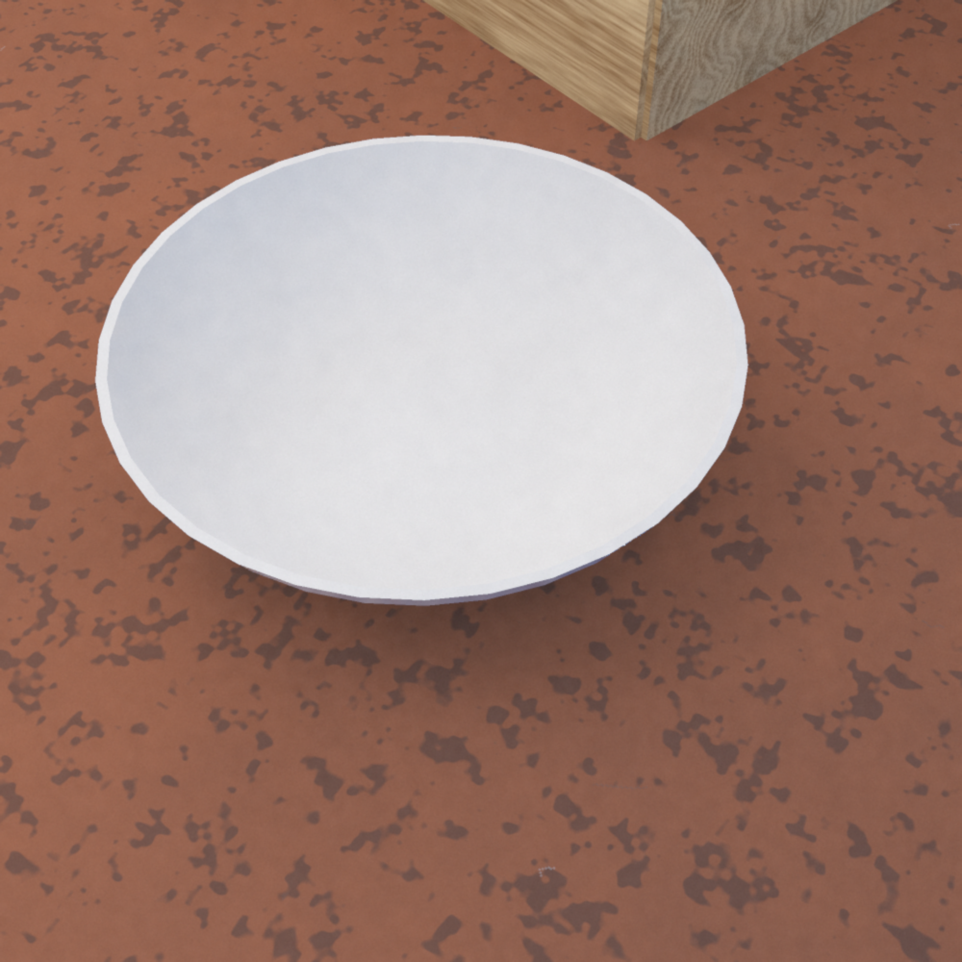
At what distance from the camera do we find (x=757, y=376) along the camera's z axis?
0.42 metres

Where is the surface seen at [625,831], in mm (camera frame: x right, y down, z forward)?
(35, 86, 328)

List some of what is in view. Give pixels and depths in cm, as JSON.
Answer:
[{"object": "bowl", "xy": [421, 368], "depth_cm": 42.1}]

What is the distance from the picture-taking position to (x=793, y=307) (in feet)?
1.46

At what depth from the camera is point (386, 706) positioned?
0.35 metres

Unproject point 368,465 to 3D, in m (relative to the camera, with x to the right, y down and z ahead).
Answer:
(-0.033, -0.005, 0.396)

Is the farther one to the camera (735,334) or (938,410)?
(938,410)

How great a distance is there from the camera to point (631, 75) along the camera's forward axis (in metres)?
0.48

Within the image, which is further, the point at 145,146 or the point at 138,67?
the point at 138,67

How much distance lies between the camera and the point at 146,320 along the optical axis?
1.292 ft

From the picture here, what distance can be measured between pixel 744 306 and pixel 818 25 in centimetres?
15.8

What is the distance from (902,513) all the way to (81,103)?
34.2cm

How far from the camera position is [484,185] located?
0.44 metres

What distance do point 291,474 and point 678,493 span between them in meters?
0.12

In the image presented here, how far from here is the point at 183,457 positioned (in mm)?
377

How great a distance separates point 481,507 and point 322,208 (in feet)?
0.39

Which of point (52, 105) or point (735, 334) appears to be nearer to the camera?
point (735, 334)

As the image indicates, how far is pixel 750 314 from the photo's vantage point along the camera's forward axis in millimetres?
442
